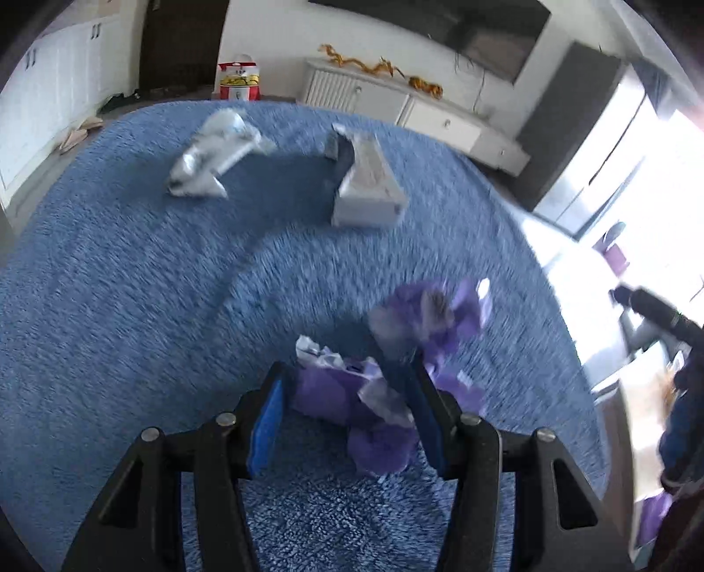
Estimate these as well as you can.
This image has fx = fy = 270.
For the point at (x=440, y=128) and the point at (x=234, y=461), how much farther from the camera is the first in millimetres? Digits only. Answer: 1387
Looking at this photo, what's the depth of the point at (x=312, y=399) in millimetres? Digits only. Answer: 110
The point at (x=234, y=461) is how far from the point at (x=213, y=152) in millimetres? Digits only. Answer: 207
